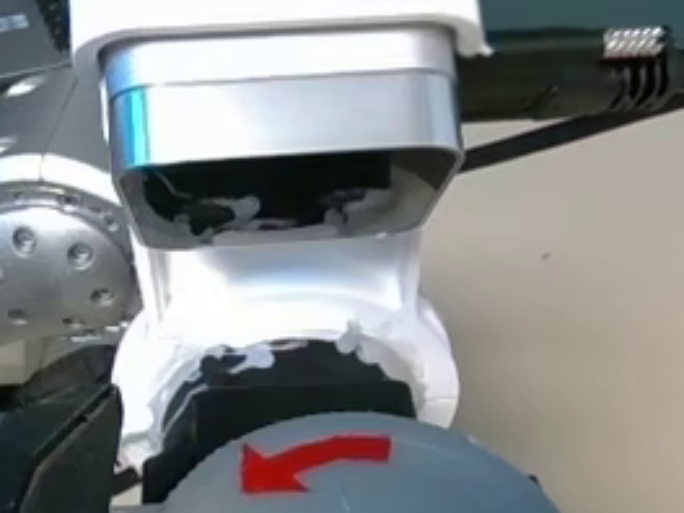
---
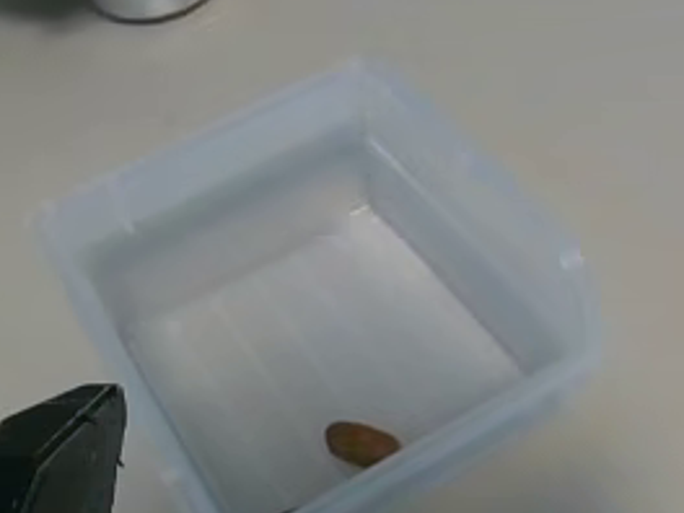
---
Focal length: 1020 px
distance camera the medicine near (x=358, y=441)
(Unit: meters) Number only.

0.244

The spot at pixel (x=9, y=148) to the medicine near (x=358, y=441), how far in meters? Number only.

0.183

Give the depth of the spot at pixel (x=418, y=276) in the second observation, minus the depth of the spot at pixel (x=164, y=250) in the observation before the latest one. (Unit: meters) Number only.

0.110

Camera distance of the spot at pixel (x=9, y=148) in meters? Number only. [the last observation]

0.356

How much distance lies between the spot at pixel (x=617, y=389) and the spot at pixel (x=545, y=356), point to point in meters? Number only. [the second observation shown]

0.020

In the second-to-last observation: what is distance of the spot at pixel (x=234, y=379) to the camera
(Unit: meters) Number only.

0.183

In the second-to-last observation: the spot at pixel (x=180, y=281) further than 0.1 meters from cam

yep

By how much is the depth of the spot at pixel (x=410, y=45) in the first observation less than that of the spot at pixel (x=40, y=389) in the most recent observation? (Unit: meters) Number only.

0.128

